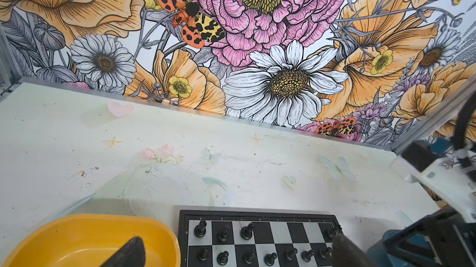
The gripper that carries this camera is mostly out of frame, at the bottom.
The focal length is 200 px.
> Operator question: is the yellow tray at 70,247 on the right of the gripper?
Nope.
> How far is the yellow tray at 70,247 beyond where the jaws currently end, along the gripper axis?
Approx. 10.6 cm.
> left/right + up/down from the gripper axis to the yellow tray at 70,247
Left: 21.0 cm, down: 14.2 cm.
